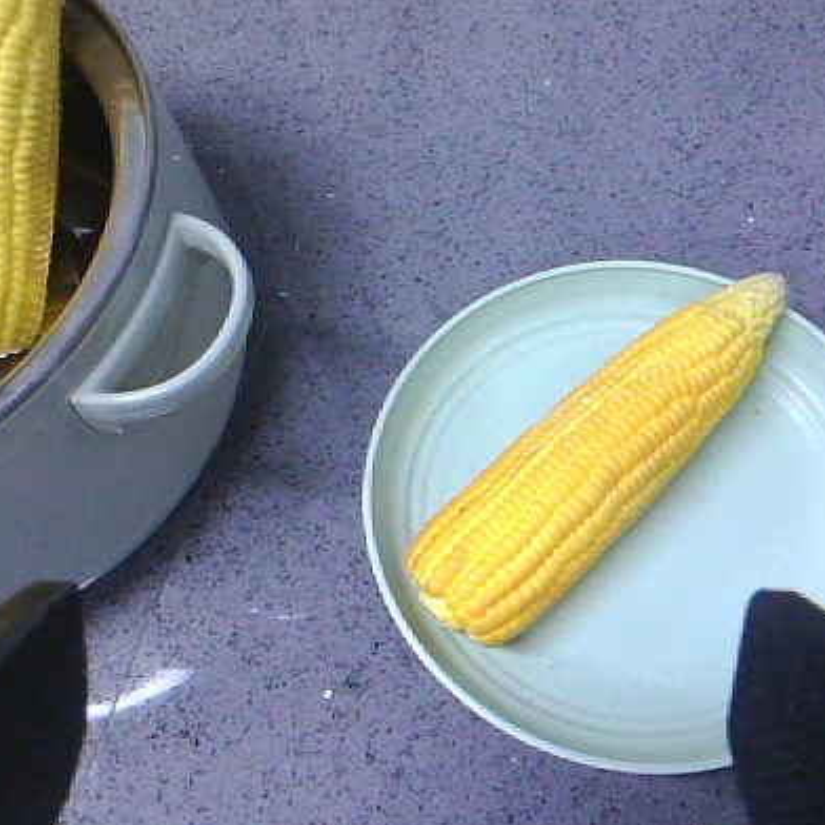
**Question:** Exceeds 8 cm in width: the corn near [525, 531]? Yes or no?
**Answer:** no

**Question:** Please estimate the real-world length of the corn near [525, 531], taking its longest visible dimension.
**Answer:** 17.7 cm

**Question:** If I'm looking through this camera, how far away is the green plate?
**Answer:** 39.0 cm

